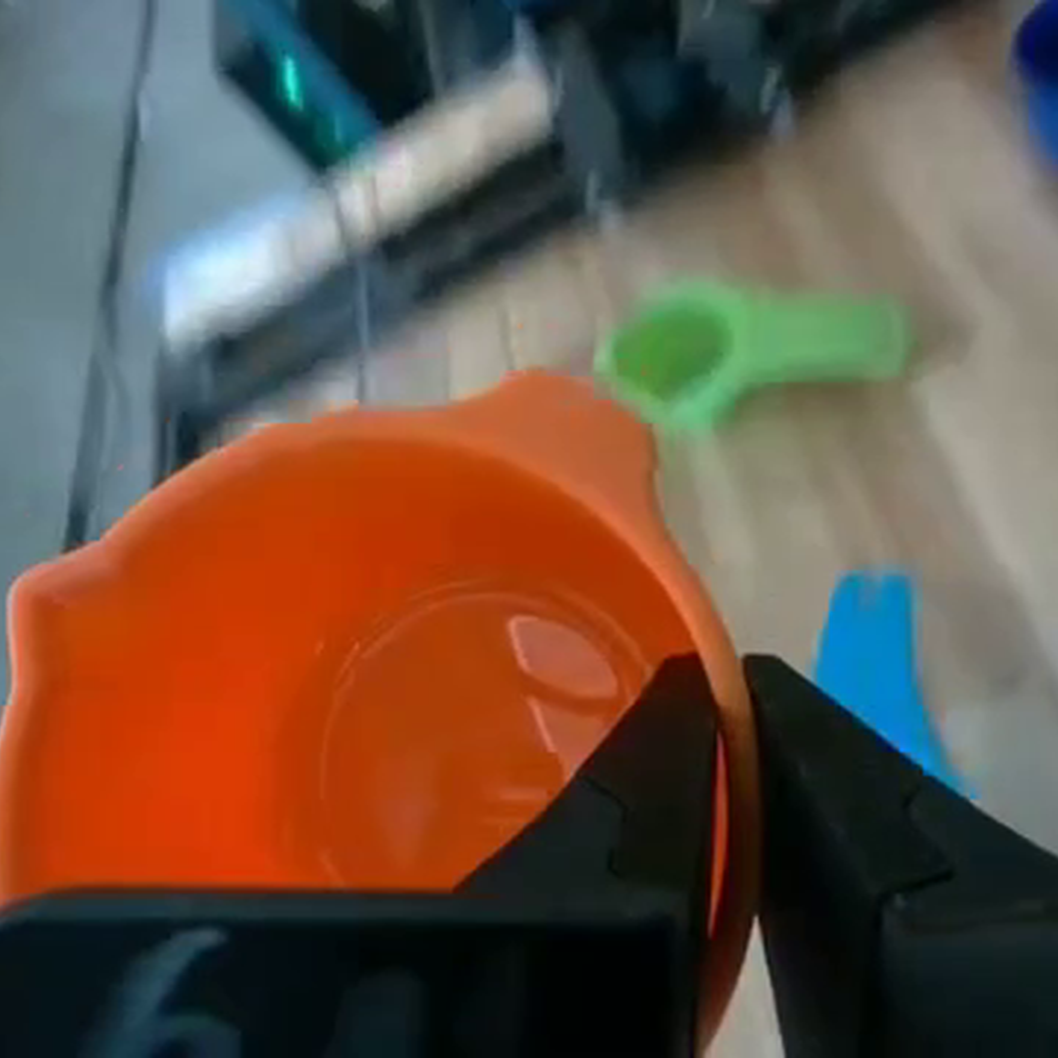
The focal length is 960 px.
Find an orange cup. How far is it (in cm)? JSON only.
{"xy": [336, 659], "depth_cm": 13.3}
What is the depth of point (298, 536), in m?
0.115
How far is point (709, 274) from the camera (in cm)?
49.6
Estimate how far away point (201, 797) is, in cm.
12.0
